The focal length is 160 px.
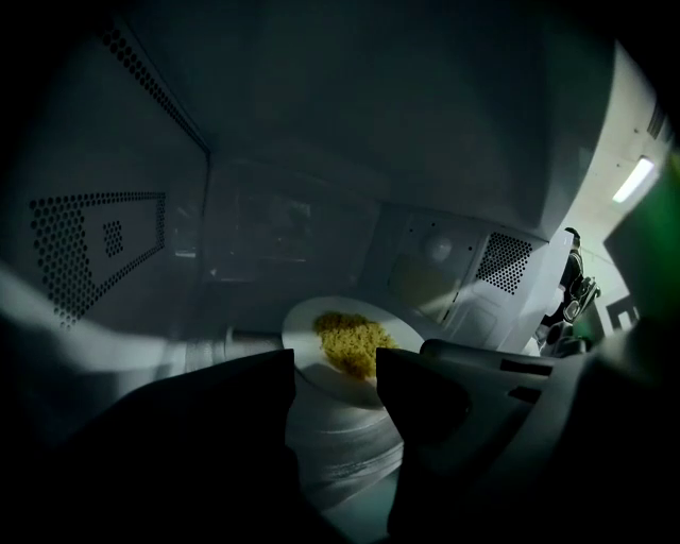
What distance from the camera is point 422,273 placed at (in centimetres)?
21.6

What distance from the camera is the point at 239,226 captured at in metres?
0.20

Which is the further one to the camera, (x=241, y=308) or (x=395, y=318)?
(x=395, y=318)

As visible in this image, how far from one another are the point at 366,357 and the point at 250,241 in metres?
0.22

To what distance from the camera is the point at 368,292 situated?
0.30 m

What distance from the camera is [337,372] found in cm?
11.5

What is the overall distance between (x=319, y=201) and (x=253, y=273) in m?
0.16

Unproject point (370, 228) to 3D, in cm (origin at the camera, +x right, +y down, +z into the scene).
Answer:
(6.1, -8.4, 30.4)

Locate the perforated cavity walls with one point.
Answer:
(96, 244)

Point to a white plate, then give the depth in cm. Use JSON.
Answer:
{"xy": [302, 327], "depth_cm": 14.7}

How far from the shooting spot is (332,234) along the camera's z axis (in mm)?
277

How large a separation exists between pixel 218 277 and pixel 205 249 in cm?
4.7

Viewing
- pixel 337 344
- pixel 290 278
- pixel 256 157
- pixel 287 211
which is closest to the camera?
pixel 337 344

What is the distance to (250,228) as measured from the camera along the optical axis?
21.2 centimetres

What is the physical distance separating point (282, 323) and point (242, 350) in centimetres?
5.5

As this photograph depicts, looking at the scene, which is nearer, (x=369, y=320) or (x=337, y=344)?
(x=337, y=344)

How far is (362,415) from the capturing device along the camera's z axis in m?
0.09

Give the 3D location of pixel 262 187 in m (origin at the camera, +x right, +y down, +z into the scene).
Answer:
(-0.105, -0.117, 0.195)

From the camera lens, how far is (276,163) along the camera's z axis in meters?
0.18
